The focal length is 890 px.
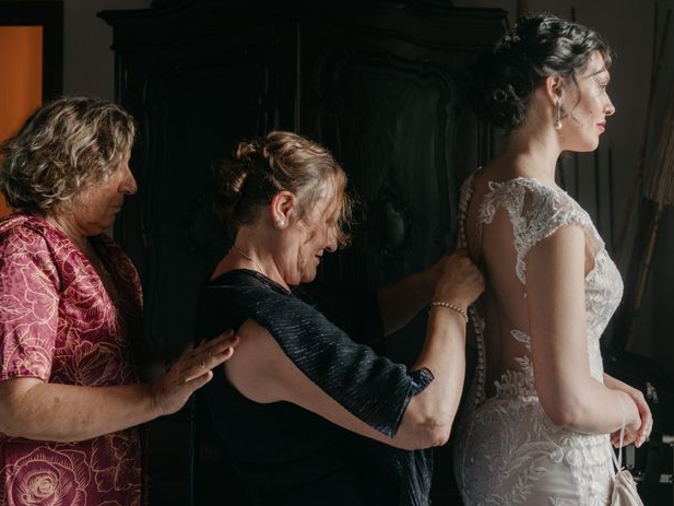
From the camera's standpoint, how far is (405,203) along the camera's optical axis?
2755 millimetres

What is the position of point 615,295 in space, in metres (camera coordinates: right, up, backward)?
(0.51, -0.08, -1.63)

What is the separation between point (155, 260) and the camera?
2882mm

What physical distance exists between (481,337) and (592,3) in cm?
210

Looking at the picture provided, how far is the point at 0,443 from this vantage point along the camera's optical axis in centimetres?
158

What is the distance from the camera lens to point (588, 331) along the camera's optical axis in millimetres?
1638

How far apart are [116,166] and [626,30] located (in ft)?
7.77

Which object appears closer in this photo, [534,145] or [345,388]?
[345,388]

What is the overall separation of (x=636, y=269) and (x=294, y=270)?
194cm

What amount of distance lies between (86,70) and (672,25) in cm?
223

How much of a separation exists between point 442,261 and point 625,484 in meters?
0.53

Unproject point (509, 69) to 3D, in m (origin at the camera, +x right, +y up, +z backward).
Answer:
(0.32, 0.34, -1.66)

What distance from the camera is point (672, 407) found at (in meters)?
2.62

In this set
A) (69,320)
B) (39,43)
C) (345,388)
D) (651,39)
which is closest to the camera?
(345,388)

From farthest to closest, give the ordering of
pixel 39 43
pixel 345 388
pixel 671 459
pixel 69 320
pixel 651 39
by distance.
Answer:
pixel 39 43
pixel 651 39
pixel 671 459
pixel 69 320
pixel 345 388

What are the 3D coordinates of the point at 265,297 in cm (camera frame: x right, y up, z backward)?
(-11, -7, -140)

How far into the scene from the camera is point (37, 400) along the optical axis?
4.77ft

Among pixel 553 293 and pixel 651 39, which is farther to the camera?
pixel 651 39

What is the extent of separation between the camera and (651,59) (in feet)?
11.0

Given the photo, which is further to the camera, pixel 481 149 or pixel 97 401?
pixel 481 149

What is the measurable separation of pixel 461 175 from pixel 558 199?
1.25 metres

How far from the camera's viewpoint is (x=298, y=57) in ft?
8.97

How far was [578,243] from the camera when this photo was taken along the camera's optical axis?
4.89ft
